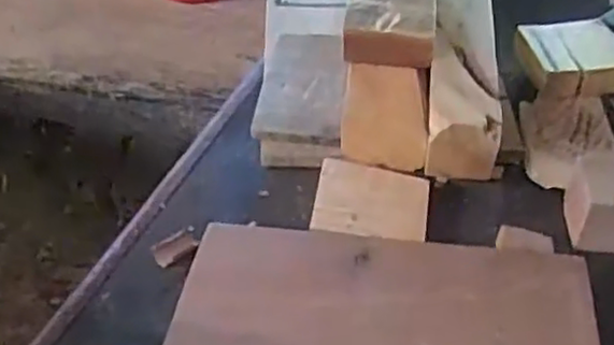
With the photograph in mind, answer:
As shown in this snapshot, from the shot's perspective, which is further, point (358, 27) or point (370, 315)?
point (358, 27)

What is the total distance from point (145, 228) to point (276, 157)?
94mm

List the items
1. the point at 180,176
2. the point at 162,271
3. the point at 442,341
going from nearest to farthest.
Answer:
the point at 442,341, the point at 162,271, the point at 180,176

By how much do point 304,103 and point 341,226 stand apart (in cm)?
10.3

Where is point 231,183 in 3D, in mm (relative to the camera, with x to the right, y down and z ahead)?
(-49, 7, 485)

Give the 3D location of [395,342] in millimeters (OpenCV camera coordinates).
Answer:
(45, 86, 372)

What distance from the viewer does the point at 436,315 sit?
37.9 cm

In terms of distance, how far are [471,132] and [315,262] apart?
12.3 centimetres

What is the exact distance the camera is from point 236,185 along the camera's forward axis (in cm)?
48.3

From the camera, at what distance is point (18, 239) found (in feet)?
4.527

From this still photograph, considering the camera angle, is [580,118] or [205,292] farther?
[580,118]

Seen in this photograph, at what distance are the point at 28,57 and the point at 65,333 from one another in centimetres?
73.7

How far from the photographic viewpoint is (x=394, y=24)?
0.476 meters

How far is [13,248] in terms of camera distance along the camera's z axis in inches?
53.80

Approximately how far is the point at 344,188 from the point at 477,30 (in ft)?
0.487

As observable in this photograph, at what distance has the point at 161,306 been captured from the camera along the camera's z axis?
41.6cm

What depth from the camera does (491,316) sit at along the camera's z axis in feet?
1.235

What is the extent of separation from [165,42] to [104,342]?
65.0 centimetres

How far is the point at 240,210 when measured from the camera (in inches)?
18.41

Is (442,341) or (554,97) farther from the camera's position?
(554,97)

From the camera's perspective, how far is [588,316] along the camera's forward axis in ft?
1.234

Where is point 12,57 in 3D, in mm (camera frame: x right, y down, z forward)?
(-408, -160, 1062)

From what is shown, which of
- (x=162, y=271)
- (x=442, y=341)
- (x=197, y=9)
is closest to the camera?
(x=442, y=341)
